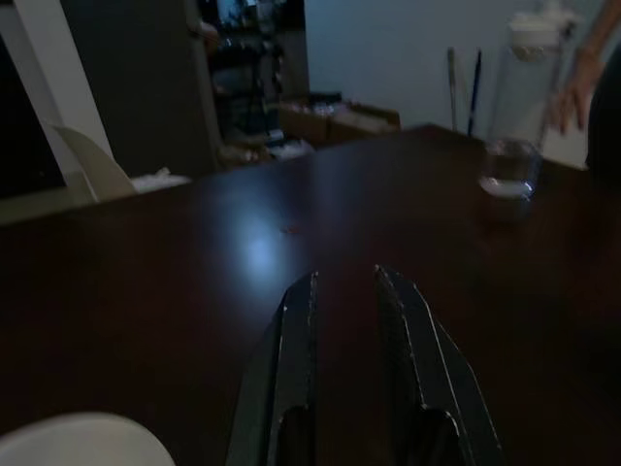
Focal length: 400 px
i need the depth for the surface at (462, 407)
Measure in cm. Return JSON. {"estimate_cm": 6.7}
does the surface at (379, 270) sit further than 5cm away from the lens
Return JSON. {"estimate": true}
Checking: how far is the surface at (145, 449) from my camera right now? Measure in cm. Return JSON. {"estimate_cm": 23.5}
